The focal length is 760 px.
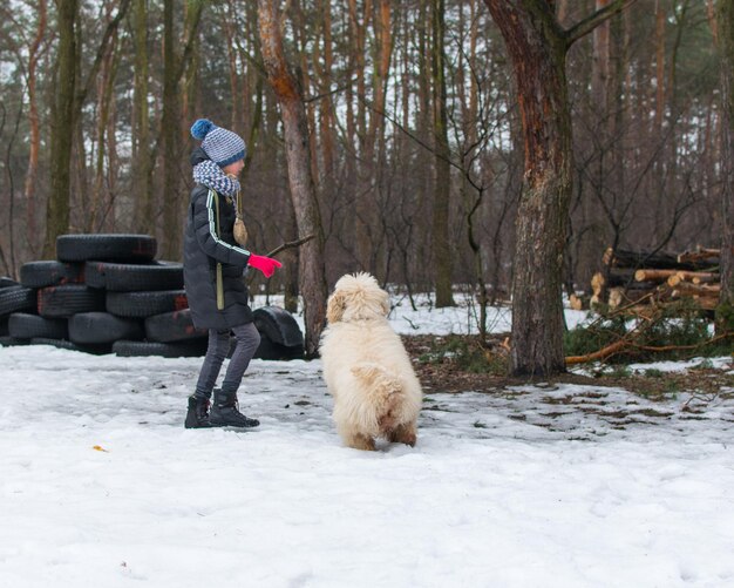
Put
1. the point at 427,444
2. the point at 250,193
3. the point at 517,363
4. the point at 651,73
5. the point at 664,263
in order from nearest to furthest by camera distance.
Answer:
the point at 427,444
the point at 517,363
the point at 664,263
the point at 250,193
the point at 651,73

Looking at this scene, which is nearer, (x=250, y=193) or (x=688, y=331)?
(x=688, y=331)

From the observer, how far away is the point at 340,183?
1638 cm

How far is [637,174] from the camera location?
17.2 metres

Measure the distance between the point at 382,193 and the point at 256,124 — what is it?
125 inches

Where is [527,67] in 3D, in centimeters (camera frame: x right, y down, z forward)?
(150, -212, 714)

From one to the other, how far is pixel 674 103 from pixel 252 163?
11.7 meters

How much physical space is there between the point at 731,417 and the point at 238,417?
3845 mm

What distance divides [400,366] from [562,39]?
3.98 meters

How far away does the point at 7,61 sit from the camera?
29.9m

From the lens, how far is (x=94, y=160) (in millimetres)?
34312

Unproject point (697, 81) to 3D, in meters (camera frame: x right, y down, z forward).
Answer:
(11.94, -7.68, 27.58)

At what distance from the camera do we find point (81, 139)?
24688 mm

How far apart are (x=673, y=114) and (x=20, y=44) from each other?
892 inches

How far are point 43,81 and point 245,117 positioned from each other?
854 cm

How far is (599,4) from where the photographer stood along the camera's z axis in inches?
706

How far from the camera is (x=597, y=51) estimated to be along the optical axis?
1681 centimetres

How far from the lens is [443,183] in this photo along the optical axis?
1675 centimetres

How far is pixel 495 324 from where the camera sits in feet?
39.9

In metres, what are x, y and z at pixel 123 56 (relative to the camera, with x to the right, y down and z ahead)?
(-9.04, -8.80, 28.31)

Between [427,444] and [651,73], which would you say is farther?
[651,73]

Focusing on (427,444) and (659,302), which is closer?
(427,444)

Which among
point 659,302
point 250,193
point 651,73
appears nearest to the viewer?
point 659,302
